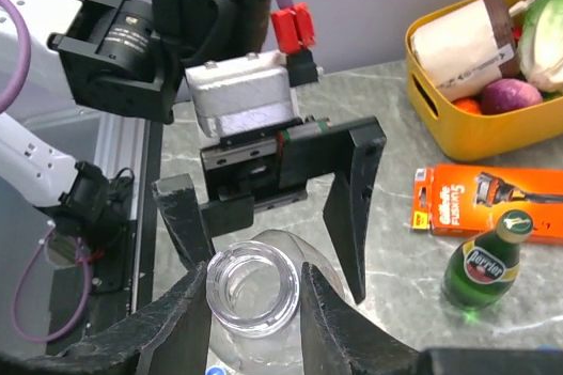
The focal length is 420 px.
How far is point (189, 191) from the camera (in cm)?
22.8
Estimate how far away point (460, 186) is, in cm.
57.2
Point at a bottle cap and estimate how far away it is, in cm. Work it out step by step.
Location: (513, 229)
Endpoints: (507, 242), (522, 210)
Size in the image = √((522 - 507)² + (242 - 210)²) = 35 px
Physical size ≈ 3.1 cm
Distance = focal length · physical size / size in the image = 420 · 3.1 / 35 = 37.2 cm
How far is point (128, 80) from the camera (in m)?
0.285
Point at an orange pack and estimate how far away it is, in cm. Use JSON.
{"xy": [458, 200], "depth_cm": 56.4}
